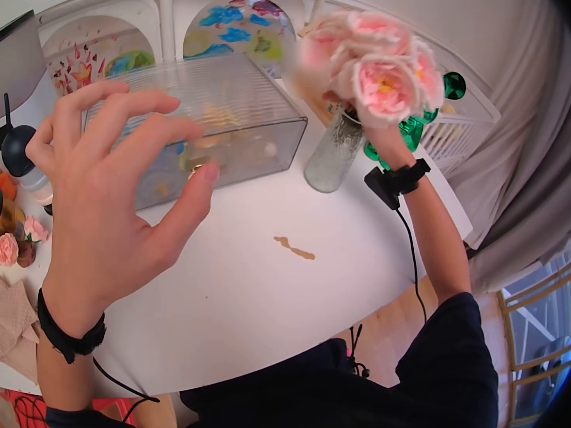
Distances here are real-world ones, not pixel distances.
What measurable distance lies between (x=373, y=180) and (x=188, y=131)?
0.288m

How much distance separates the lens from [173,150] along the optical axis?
12.91 inches

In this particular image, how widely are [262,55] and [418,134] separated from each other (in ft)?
1.793

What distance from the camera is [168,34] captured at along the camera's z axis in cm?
45.2

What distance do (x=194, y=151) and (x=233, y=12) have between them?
21.19 inches

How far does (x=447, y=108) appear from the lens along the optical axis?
745mm

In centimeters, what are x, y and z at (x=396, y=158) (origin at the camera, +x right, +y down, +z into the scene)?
(15.6, -7.2, 29.9)

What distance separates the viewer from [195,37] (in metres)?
0.516

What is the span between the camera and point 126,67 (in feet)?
1.507

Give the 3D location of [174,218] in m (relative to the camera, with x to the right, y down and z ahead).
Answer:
(-0.062, 0.003, 0.124)

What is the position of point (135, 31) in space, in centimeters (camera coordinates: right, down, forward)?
(-36.2, -46.9, 38.5)

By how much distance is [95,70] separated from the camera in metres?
0.402

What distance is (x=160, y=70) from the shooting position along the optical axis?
52.2cm

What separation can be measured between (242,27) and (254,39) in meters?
0.060

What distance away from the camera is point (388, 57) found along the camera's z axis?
0.183 meters

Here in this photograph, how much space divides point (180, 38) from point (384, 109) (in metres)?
0.606

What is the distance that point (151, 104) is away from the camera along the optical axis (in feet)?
0.398

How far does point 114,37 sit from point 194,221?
2.067 ft
